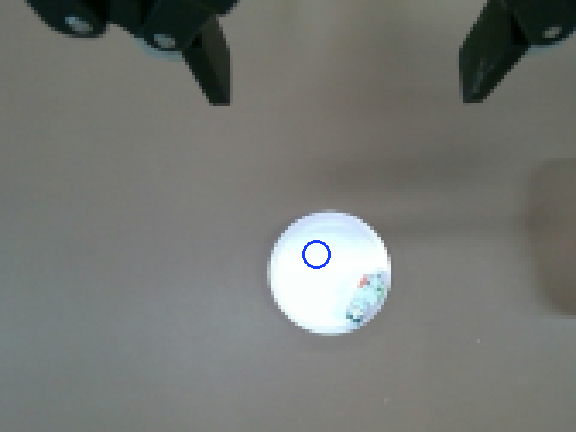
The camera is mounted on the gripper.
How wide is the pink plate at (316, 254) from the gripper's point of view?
about 18.5 cm
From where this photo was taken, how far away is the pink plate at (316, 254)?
about 60.6 cm
